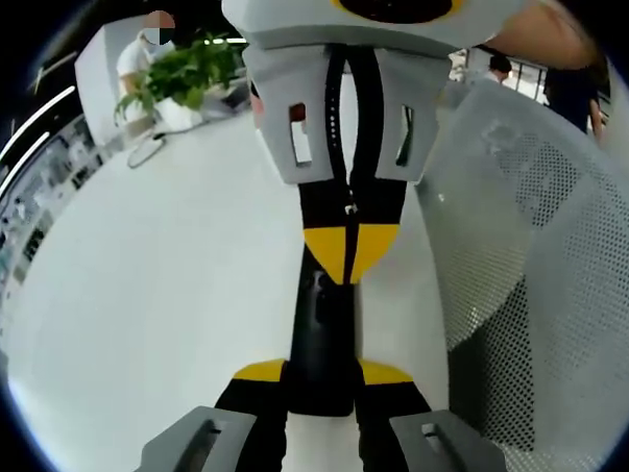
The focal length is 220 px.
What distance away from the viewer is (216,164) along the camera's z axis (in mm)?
323

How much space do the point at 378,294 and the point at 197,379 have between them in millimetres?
156

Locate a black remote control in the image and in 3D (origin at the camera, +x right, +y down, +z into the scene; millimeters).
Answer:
(320, 341), at (4, 67, 131)

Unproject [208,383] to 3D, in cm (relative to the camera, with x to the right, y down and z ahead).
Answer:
(-8.1, 10.8, 12.3)

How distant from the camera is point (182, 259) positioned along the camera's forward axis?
20.2 cm

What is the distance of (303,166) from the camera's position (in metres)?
0.089

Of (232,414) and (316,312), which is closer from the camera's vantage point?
(232,414)

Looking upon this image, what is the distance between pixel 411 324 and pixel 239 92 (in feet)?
2.436

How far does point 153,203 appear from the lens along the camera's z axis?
0.280 m

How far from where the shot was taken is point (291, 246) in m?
0.198

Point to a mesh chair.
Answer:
[541,252]

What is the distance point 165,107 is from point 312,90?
696 mm

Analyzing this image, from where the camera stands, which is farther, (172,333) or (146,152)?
(146,152)

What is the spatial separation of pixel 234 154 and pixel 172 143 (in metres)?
0.292

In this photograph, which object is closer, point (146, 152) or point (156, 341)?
point (156, 341)

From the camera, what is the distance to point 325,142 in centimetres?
8.4

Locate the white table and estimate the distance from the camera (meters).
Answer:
(146,315), 0.161 meters

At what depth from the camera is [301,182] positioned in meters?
0.092

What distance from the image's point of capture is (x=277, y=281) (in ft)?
0.577

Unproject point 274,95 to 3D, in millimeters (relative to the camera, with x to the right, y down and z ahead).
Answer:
(-15, -53, 71)
